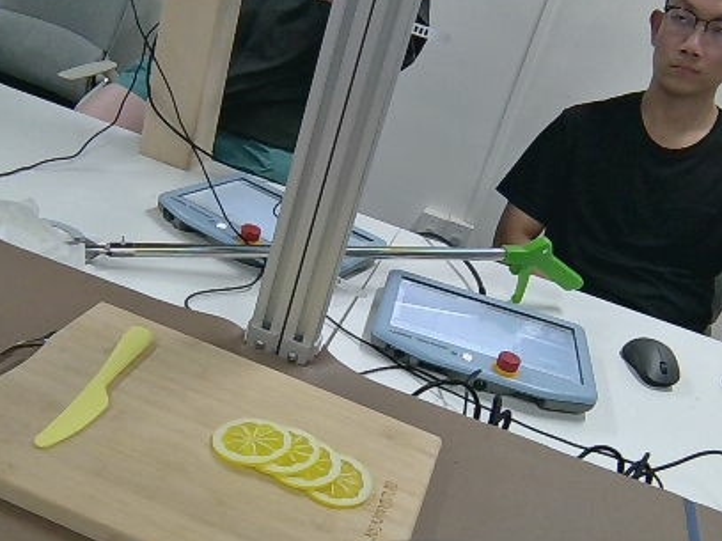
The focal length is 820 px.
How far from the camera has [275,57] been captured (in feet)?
5.354

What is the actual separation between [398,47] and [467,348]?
1.676ft

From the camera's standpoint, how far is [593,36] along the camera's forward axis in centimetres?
243.6

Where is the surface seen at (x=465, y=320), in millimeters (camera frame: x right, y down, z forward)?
(144, 69, 1131)

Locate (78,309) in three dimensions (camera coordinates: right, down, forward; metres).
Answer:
(-0.258, 0.036, 0.748)

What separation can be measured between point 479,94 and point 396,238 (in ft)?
4.339

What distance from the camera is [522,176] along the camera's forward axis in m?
1.733

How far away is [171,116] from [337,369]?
0.785 metres

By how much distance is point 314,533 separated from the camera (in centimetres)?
55.0

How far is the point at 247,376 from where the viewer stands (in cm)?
69.5

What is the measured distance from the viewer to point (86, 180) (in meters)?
1.274

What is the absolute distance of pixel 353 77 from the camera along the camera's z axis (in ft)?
2.133

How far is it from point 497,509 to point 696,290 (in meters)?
1.188

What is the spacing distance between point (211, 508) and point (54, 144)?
3.216ft

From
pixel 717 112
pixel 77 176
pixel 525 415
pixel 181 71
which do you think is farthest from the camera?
pixel 717 112

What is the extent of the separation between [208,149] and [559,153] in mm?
706

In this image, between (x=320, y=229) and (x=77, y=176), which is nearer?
(x=320, y=229)

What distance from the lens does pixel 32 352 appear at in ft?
2.203

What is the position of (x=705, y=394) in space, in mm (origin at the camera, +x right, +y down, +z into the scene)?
(504, 182, 1194)

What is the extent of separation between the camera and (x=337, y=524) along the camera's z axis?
22.24 inches

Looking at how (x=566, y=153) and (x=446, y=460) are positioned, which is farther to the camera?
(x=566, y=153)

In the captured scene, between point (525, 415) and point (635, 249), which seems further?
point (635, 249)

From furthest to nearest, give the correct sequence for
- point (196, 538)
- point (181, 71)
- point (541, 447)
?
point (181, 71) > point (541, 447) > point (196, 538)
